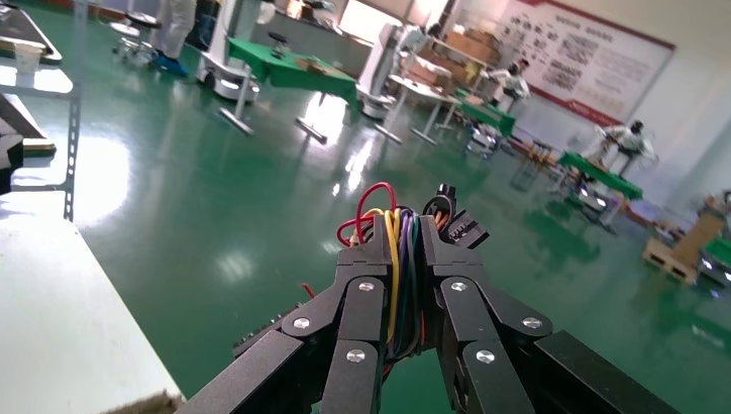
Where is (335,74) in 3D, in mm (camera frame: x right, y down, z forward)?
(-277, -1244, 4197)

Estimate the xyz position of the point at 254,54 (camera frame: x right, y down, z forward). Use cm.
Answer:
(-89.7, -124.2, 365.0)

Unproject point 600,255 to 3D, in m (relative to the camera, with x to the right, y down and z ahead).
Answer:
(2.544, 0.531, 4.670)

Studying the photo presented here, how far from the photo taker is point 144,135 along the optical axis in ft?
10.24

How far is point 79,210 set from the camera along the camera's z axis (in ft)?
7.12

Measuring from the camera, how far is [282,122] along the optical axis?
4415 mm

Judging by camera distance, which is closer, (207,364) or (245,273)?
(207,364)

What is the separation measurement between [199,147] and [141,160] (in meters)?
0.52

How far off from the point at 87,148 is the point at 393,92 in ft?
15.43

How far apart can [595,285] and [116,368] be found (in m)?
4.09

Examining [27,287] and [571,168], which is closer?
[27,287]

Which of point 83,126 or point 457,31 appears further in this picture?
point 457,31

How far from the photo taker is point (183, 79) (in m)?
4.54

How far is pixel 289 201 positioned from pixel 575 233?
361.2 cm

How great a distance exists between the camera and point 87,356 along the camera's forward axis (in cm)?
76.5

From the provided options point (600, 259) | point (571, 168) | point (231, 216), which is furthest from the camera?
point (571, 168)

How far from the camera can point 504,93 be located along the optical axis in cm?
712.9

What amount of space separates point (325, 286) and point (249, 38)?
3.09 metres

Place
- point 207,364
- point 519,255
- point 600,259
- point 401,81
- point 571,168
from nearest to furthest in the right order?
point 207,364, point 519,255, point 600,259, point 401,81, point 571,168

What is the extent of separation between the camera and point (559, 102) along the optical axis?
269.15 inches

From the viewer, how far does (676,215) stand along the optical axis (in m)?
6.22

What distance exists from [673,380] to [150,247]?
345.3 centimetres

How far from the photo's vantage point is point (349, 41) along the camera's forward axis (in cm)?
687.5
